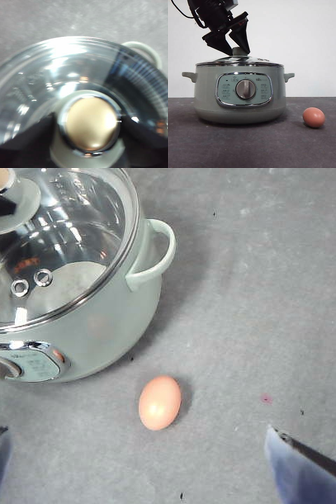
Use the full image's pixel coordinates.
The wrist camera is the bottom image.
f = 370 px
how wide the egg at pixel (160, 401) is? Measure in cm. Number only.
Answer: 4
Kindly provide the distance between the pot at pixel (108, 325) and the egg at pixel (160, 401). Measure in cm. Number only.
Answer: 9
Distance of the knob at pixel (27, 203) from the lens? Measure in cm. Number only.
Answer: 34
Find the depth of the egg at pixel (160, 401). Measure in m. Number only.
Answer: 0.38
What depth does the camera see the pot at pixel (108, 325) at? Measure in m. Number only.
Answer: 0.37
